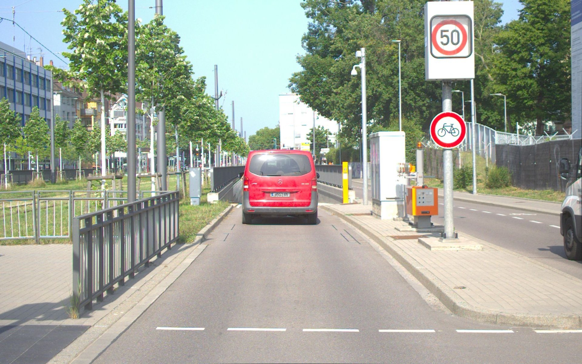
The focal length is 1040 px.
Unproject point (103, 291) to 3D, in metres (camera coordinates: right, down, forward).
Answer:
(-1.90, 1.15, 10.64)

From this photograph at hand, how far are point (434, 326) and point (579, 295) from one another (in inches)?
83.4

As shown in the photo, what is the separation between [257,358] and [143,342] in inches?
47.3

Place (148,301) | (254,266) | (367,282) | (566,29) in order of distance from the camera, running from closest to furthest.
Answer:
(148,301), (367,282), (254,266), (566,29)

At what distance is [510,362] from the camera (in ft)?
25.9

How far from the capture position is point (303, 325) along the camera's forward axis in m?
9.79

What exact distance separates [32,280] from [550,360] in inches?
285

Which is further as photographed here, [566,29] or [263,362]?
[566,29]

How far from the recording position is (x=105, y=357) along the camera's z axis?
26.2 ft

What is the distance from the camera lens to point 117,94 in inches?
870

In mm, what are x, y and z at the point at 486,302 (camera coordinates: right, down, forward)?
(2011, 1262, 10592)

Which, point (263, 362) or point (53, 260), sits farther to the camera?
point (53, 260)

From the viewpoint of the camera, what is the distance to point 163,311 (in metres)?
10.4

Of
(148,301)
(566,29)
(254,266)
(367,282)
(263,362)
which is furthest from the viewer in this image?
(566,29)

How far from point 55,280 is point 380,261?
207 inches

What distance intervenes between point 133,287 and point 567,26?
7225 cm

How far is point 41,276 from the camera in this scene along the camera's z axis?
13419 millimetres

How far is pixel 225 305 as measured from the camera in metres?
11.0

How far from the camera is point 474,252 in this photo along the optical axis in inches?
632

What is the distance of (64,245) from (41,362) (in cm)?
1061

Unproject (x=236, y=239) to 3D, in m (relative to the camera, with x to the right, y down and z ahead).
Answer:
(-1.02, 1.18, 20.16)

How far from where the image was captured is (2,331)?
896 centimetres

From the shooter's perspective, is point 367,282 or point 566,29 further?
point 566,29
